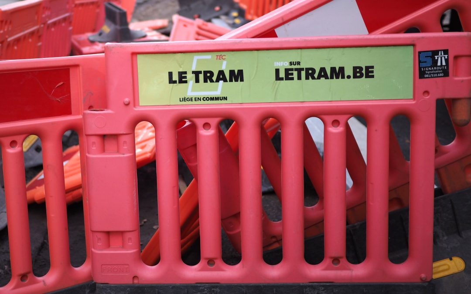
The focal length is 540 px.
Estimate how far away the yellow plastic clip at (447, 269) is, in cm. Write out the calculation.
Endpoints: (432, 271), (464, 262)
True size: about 14.5 cm
Size in the image = sqrt((464 - 432)^2 + (271 - 262)^2) = 33 px
Distance = focal length * true size / size in the image = 540 * 14.5 / 33 = 237.3 cm
